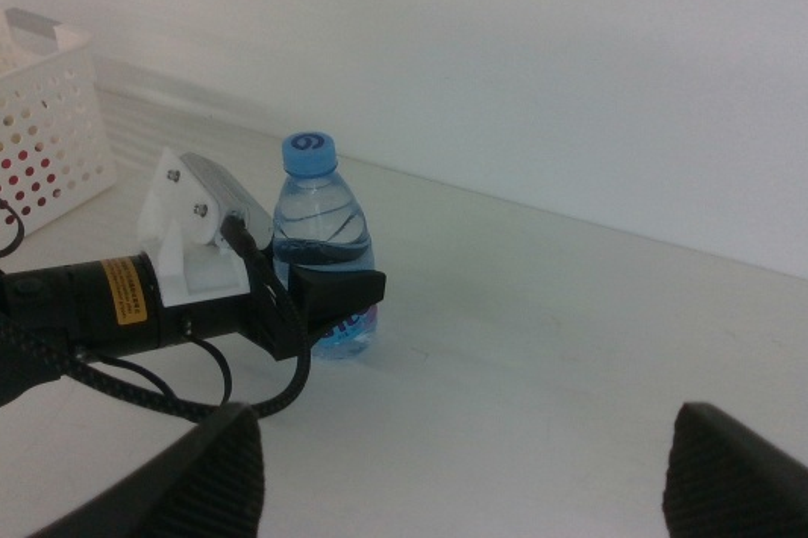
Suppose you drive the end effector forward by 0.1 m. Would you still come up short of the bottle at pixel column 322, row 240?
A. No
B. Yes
B

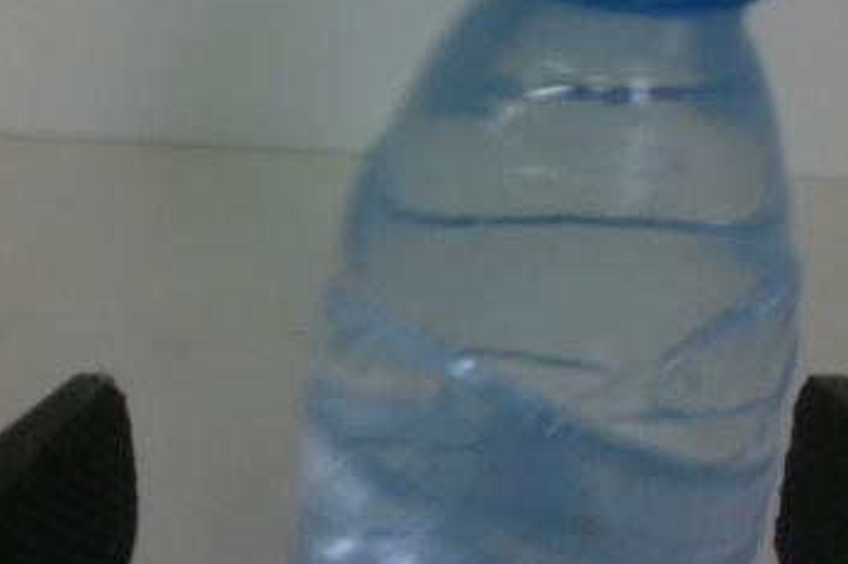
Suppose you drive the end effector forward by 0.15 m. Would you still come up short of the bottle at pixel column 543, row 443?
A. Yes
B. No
B

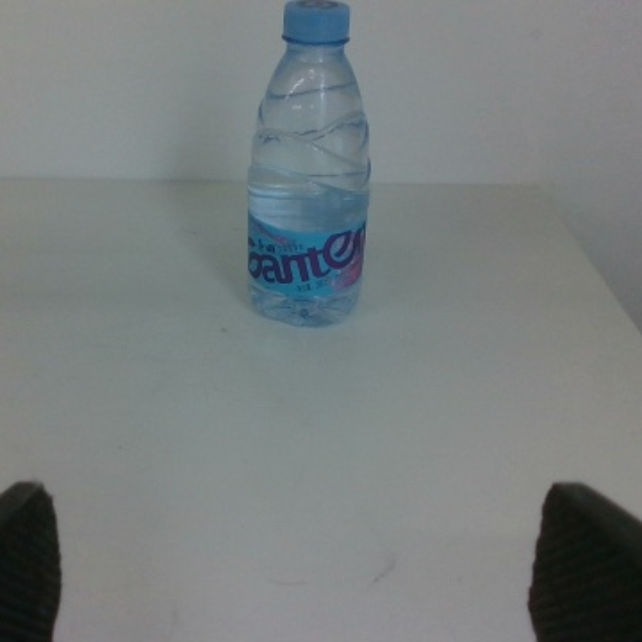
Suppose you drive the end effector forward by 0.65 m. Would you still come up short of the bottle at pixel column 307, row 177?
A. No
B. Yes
A

